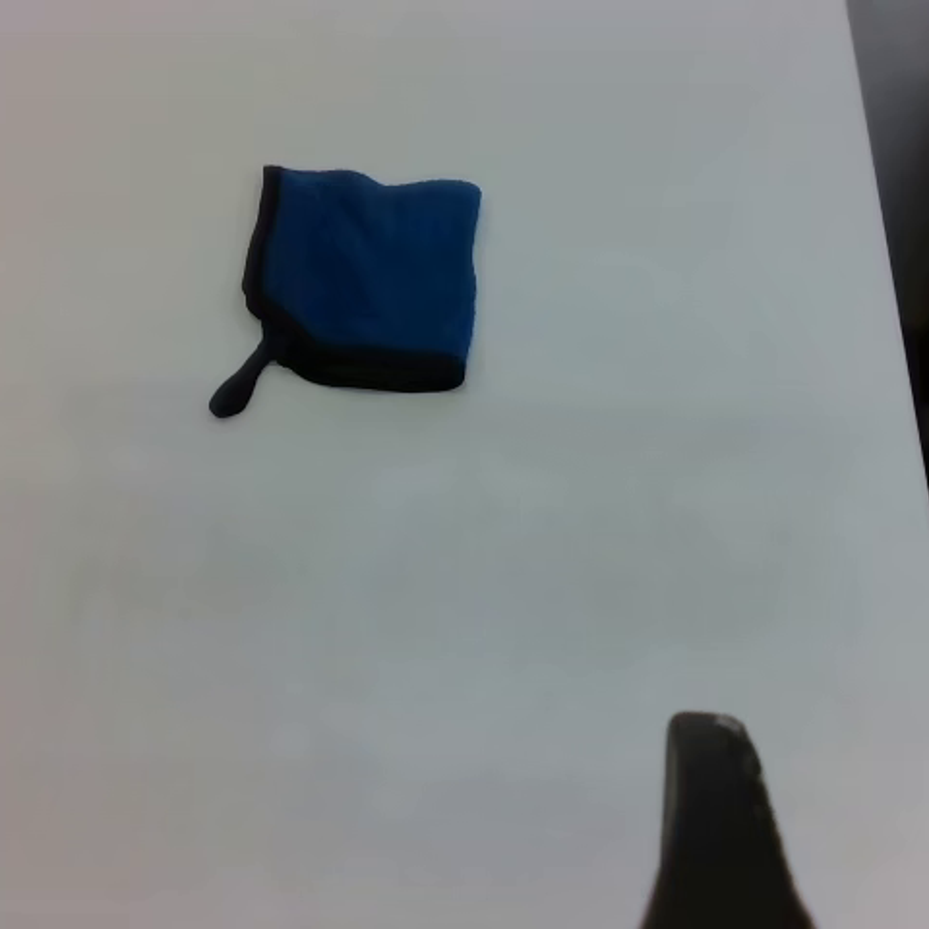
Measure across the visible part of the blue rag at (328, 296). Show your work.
Real span: about 10.9 cm
Edge pixels: (244, 291), (474, 306)
Span in pixels = sqrt((474 - 244)^2 + (306 - 291)^2) = 230 px
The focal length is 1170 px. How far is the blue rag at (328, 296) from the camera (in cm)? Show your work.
Depth = focal length * real span / span in pixels = 1170 * 10.9 / 230 = 55.4 cm
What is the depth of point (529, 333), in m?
0.56
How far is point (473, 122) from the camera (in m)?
0.62
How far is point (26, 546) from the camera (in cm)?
49.9
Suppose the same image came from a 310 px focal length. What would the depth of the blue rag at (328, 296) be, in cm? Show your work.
Depth = focal length * real span / span in pixels = 310 * 10.9 / 230 = 14.7 cm
